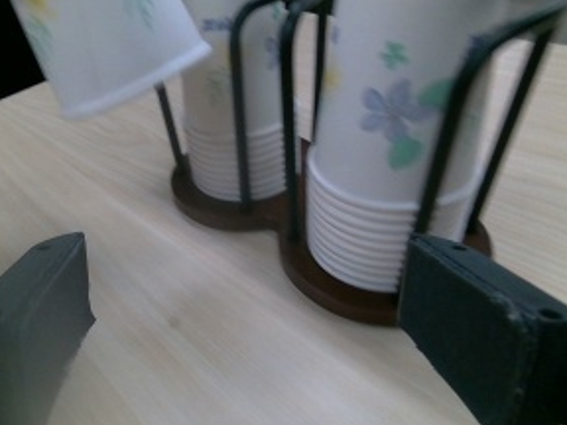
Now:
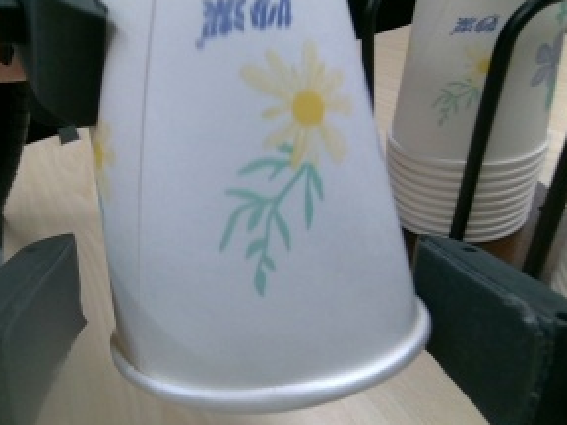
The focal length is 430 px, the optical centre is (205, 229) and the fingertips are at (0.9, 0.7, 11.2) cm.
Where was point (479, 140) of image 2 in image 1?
[239, 118]
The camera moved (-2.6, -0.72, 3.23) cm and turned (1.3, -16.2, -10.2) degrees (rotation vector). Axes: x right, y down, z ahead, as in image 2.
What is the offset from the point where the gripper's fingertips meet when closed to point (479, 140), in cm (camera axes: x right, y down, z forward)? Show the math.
Match in image 1: (239, 118)
Lens distortion: small
With the camera's turn undone = (239, 118) rotated by (-1.3, 16.2, 10.2) degrees = (387, 140)
Disparity in x = 387 - 479 = -92 px
Pixels from centre = 387 - 205 = 182 px
Depth = (focal length * move right - pixels from centre * move ahead) / disparity = (430 * (-2.6) - 182 * 3.23) / (-92) = (-1118 - 587.86) / (-92) = -1705.86 / (-92) = 18.5 cm
Right of the camera ≈ 11.9 cm
Down from the camera ≈ -3.9 cm
From the fingertips = (right, down, depth) - fingertips = (11.9, -3.9, 18.5) - (0.9, 0.7, 11.2) = (11.0, -4.6, 7.3) cm
Would the fingertips close on that exact spot? no
